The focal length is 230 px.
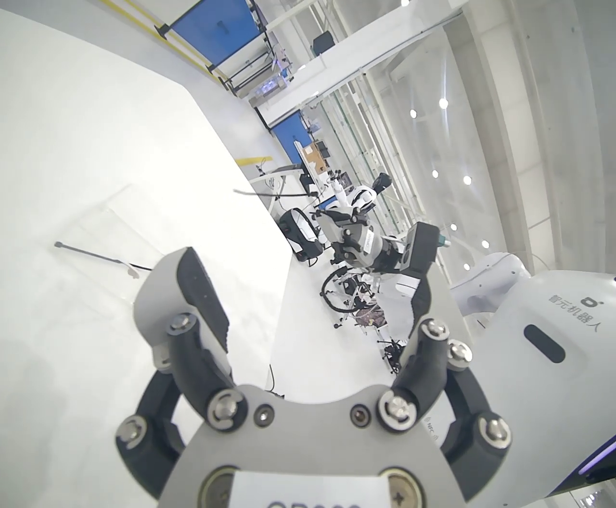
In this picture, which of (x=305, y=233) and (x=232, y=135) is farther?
(x=232, y=135)

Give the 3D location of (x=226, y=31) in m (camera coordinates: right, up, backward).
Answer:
(-1.136, 2.904, -2.813)

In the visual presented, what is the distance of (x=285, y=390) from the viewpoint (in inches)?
59.70

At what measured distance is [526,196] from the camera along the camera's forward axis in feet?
12.120

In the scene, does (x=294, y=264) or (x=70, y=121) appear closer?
(x=70, y=121)

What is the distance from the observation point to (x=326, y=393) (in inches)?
78.23

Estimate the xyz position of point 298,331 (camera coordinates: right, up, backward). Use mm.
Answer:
(-138, -708, -2090)

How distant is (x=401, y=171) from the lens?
18.386 ft

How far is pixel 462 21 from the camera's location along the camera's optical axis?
2940mm

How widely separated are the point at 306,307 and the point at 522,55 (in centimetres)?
425.7

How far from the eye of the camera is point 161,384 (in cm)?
7.8

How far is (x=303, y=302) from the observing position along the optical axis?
8.310 feet

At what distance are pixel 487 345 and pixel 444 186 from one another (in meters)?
5.937

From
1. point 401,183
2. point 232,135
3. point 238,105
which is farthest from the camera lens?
point 401,183

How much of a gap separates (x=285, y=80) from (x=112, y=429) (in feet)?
18.415

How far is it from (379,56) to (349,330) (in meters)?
4.571

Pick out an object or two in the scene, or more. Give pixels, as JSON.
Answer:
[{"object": "short tie", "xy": [92, 253]}]

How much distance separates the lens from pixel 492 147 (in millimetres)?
3862
